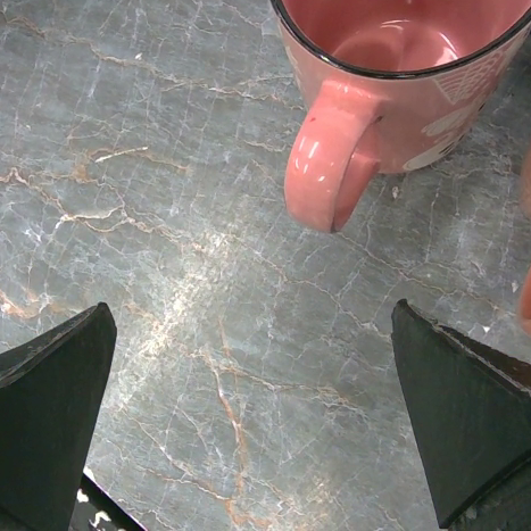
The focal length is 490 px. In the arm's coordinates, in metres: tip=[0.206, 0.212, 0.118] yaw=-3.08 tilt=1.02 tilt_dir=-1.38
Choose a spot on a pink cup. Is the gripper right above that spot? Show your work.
Pink cup: pixel (401, 50)
Spot straight below the gripper: (299, 315)
Offset right in the picture ≈ 0.055 m
Offset up in the picture ≈ 0.133 m
Picture right, in the arm's axes = (cos(yaw), sin(yaw)) = (cos(-3.08), sin(-3.08)) = (-0.998, -0.062)
Picture up, in the arm's axes = (-sin(yaw), cos(yaw)) = (0.062, -0.998)
Move = offset right * picture right + offset up * picture up = 0.055 * (-0.998, -0.062) + 0.133 * (0.062, -0.998) = (-0.047, -0.136) m
Goal = tip + move = (0.206, 0.212) + (-0.047, -0.136) = (0.159, 0.076) m
Distance to move = sqrt((-0.047)^2 + (-0.136)^2) = 0.144 m
Lined up (within 0.02 m)? 0.144 >= 0.02, so no
